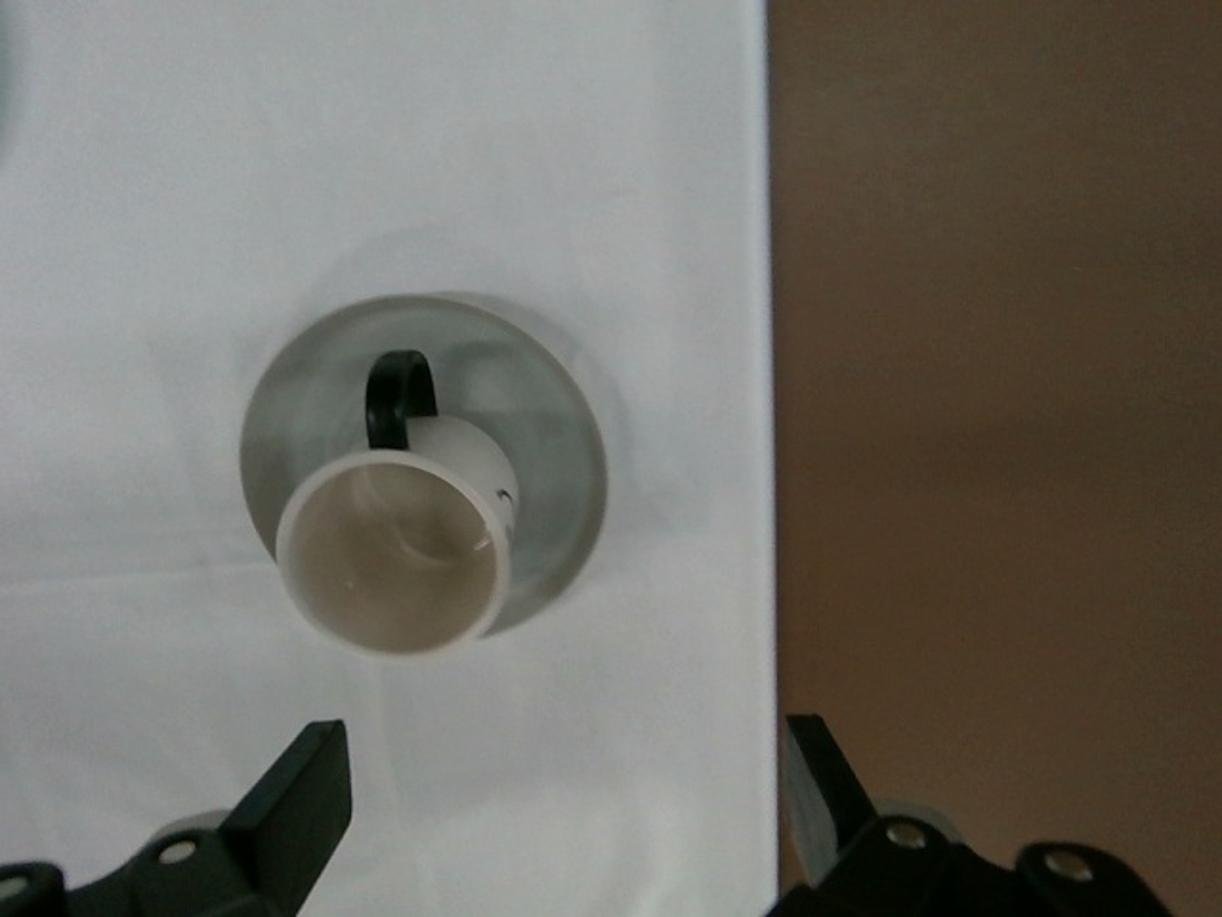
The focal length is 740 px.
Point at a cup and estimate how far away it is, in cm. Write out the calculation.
Position in the image: (392, 535)
Opposite edges: (341, 639), (476, 426)
Span in pixels = sqrt((476 - 341)^2 + (639 - 426)^2) = 252 px
Physical span ≈ 11.6 cm
Distance from the camera = focal length * physical span / span in pixels = 740 * 11.6 / 252 = 34.1 cm
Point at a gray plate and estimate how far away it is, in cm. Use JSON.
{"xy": [499, 381], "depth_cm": 35.9}
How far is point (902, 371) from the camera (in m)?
0.37
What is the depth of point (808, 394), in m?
0.37
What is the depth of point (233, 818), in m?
0.12
